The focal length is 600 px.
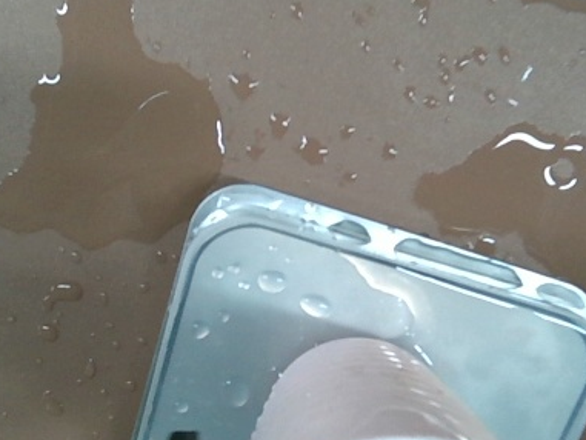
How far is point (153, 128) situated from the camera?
21.8cm

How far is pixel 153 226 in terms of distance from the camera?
224 millimetres

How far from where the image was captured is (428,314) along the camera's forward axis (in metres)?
0.187

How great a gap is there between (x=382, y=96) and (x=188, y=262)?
0.090 meters

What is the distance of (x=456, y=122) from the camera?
0.706 ft

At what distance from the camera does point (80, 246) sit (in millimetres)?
226

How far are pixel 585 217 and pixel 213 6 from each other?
153mm

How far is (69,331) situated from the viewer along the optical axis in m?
0.233

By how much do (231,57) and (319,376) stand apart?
0.382 ft

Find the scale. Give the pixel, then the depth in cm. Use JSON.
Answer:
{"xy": [245, 305], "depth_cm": 18.8}

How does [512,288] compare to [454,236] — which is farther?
[454,236]

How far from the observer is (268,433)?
0.140 m

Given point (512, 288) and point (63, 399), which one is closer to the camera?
point (512, 288)

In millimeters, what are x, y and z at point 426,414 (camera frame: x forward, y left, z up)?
(123, -28, -41)

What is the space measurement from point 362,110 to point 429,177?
3.5cm

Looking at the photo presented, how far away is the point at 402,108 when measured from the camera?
21.5 cm

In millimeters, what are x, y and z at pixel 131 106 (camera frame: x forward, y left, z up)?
(217, 58, 40)
